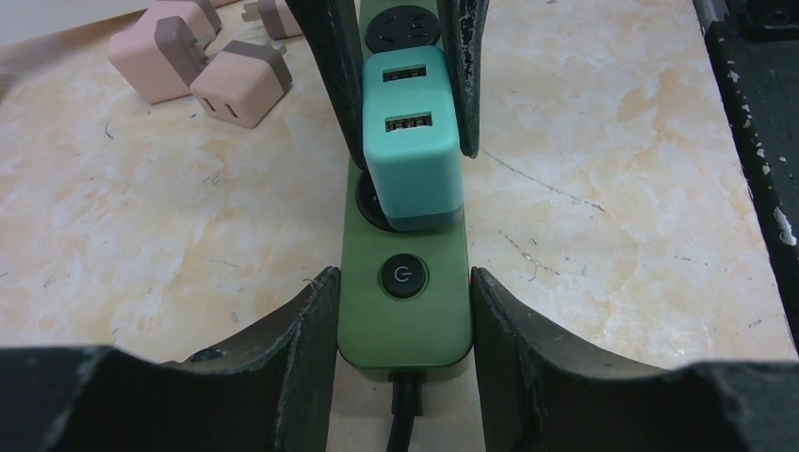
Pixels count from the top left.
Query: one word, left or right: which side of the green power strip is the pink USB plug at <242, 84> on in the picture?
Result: left
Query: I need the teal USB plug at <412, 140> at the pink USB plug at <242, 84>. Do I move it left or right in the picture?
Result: left
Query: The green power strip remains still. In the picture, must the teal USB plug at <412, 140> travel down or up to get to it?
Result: down
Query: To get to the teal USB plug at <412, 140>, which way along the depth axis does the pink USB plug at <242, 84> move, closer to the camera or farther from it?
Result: closer
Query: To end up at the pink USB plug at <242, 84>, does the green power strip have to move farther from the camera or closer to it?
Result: farther
